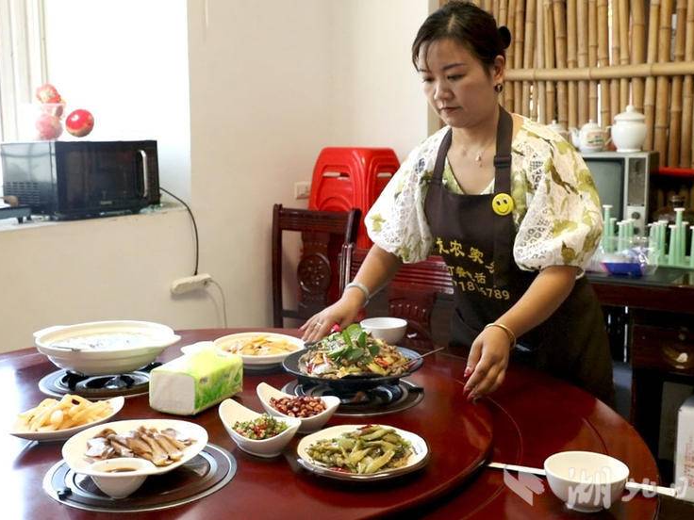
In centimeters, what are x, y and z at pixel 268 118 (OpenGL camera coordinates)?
(-37, 67, -371)

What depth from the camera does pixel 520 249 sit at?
1.72 meters

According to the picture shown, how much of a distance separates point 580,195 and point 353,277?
1.07 metres

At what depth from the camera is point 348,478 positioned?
3.73 ft

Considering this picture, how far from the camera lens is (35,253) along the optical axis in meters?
2.75

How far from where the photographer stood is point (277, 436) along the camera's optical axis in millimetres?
1228

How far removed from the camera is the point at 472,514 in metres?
1.12

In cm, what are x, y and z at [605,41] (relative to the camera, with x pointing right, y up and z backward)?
(110, 93, -336)

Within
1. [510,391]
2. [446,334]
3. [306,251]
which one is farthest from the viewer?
[306,251]

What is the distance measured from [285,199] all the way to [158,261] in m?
0.84

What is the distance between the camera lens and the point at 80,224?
2907mm

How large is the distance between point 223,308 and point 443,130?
1855 millimetres

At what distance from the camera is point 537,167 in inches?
68.1

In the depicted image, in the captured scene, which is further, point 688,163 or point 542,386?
point 688,163

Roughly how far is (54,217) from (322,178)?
1332 millimetres

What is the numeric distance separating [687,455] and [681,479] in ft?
0.27

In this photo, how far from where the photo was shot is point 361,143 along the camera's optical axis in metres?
4.01

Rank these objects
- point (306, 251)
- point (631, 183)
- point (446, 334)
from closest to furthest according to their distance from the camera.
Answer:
point (446, 334) < point (631, 183) < point (306, 251)

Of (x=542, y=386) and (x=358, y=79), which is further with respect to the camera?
(x=358, y=79)

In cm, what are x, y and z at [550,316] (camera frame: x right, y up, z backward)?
(46, -13, -178)

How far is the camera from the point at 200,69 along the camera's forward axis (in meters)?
3.31

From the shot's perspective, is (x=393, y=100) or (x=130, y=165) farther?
(x=393, y=100)

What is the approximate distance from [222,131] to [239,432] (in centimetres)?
237
